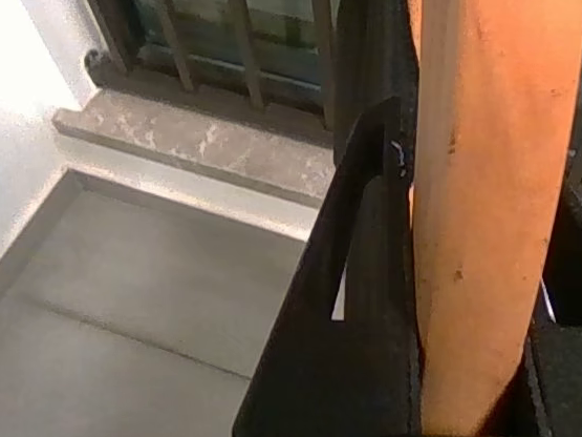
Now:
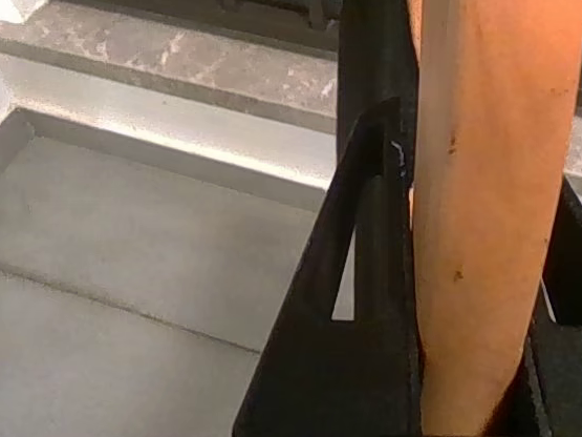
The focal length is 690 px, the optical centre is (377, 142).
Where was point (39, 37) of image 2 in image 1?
[95, 124]
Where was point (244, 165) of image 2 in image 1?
[266, 227]
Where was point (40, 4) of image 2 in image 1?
[95, 93]
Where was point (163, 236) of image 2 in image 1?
[196, 285]
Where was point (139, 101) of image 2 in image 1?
[178, 174]
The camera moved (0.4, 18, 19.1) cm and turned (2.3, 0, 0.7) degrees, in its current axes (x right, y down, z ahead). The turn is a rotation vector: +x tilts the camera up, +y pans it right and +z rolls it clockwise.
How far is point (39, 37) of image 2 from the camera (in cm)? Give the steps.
Same point in image 1: (95, 124)
Lens distortion: small
With the camera's turn undone = (95, 124) rotated by (-2.3, 0, -0.7) degrees = (95, 155)
Parallax in y = 155 - 37 = 118 px
Pixels from centre = 155 - 142 = 13 px
Depth = (focal length * move down - pixels from centre * move ahead) / parallax = (690 * 18 - 13 * 19.1) / 118 = (12420 - 248.3) / 118 = 12171.7 / 118 = 103.2 cm
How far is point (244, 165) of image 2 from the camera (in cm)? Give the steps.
Same point in image 1: (266, 227)
Lens distortion: small
With the camera's turn undone = (266, 227) rotated by (-2.3, 0, -0.7) degrees = (267, 257)
Parallax in y = 257 - 165 = 92 px
Pixels from centre = 257 - 142 = 115 px
Depth = (focal length * move down - pixels from centre * move ahead) / parallax = (690 * 18 - 115 * 19.1) / 92 = (12420 - 2196.5) / 92 = 10223.5 / 92 = 111.1 cm
